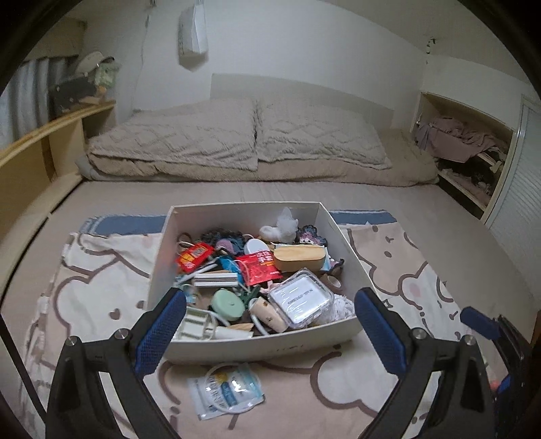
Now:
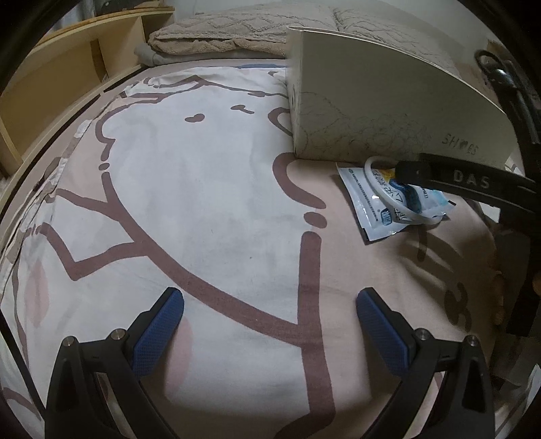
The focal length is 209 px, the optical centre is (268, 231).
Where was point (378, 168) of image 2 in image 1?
[219, 372]
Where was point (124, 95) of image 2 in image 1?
[65, 264]
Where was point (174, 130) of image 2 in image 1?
[104, 328]
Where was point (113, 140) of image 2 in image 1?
[69, 325]
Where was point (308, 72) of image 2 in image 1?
hidden
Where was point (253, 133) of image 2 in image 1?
hidden
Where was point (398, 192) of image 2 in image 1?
[220, 396]
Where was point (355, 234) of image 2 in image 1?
[195, 416]
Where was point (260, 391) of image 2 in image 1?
out of view
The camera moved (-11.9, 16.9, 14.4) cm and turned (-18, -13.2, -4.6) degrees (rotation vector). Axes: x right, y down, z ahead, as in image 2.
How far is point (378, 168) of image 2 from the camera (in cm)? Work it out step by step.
Match in image 1: (219, 372)
Lens distortion: too large to triangulate
Depth ~ 16.0 cm
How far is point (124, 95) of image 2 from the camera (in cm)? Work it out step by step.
Match in image 1: (65, 264)
Lens distortion: too large to triangulate
Depth ~ 24.0 cm
